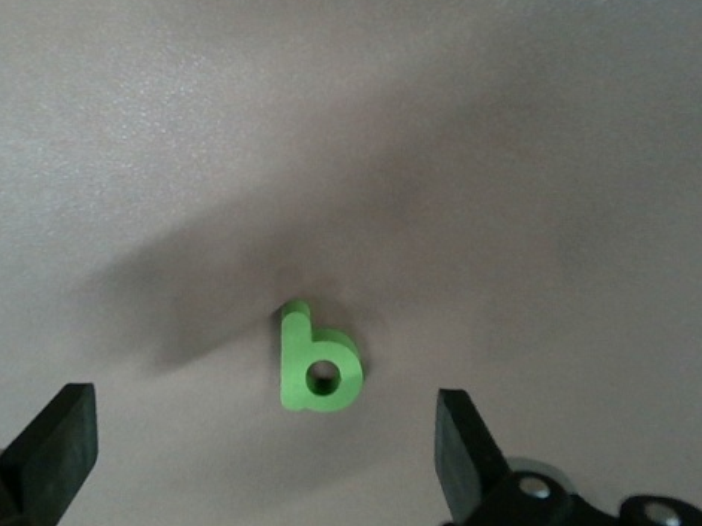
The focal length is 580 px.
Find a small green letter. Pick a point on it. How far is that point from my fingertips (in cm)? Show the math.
Where the fingertips would meet: pixel (266, 416), depth ≈ 16.4 cm
Small green letter: pixel (306, 344), depth ≈ 16.9 cm
Forward = object depth - fingertip depth = 16.9 - 16.4 = 0.5 cm
Right of the fingertips ≈ 1.1 cm
Down from the fingertips ≈ -1.9 cm
Distance = √(forward² + right² + down²) = √(0.5² + 1.1² + (-1.9)²) = 2.3 cm
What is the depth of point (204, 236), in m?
0.168
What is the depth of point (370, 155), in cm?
16.2
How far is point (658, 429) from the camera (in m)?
0.184
